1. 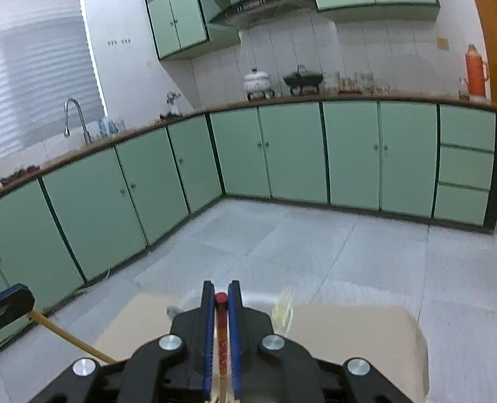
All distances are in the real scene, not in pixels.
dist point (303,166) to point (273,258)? That's roughly 0.72 metres.
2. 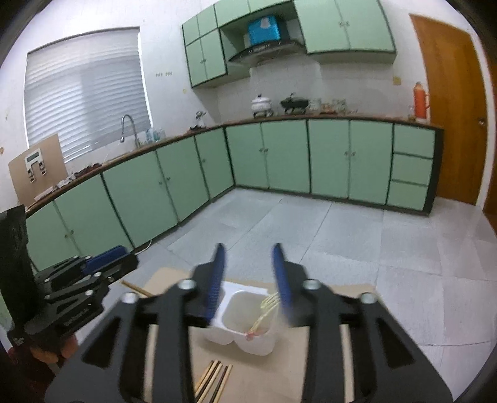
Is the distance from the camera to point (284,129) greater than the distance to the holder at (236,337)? yes
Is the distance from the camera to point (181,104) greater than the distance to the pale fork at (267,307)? yes
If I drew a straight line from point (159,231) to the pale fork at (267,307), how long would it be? Somewhere around 1.52 metres.
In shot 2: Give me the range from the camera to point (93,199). It's 1.03 metres away.
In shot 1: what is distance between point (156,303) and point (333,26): That's roughly 2.18 metres.
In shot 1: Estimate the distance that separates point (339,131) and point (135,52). It's about 1.83 metres.
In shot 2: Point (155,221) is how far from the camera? 1.48 metres from the camera.
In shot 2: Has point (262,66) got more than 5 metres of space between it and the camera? no
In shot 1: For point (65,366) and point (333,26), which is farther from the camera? Farther: point (333,26)
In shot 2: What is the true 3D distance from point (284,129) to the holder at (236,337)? 1.66 metres
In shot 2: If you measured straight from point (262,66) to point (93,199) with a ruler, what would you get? Somewhere around 2.23 metres.
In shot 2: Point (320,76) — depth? Close to 1.59 metres.
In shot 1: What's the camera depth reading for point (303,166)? About 1.87 metres.
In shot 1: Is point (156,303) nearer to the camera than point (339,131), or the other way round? Point (156,303) is the nearer one.
